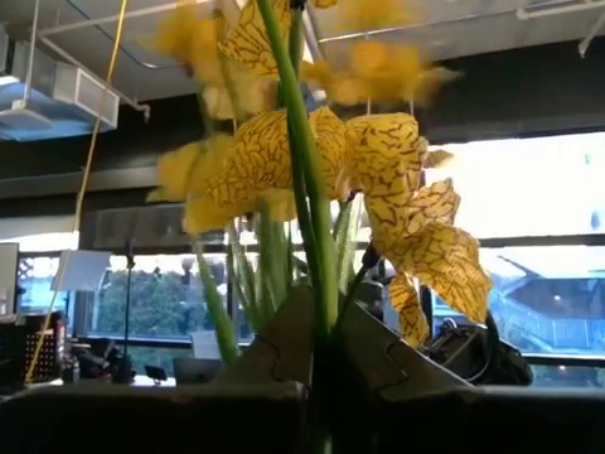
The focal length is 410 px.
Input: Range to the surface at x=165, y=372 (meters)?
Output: 2.399 meters.
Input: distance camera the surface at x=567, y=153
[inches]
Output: 115.0 inches.
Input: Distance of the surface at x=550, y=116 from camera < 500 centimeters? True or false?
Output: True.
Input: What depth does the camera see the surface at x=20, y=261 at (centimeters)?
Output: 365.1 centimeters.
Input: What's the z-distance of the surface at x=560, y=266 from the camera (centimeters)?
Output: 288.2 centimeters.
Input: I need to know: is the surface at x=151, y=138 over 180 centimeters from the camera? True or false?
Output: True.
